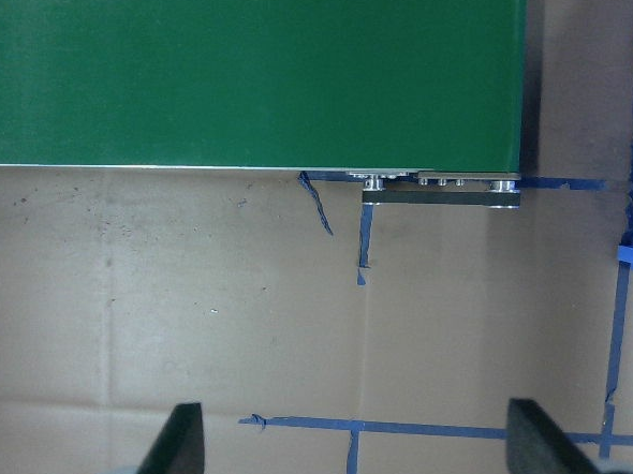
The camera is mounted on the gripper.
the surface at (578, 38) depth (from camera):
17.3in
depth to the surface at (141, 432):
19.6in
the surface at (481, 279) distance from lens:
18.3in
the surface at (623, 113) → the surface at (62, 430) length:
24.2in
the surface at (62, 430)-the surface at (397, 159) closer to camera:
The surface at (397, 159)
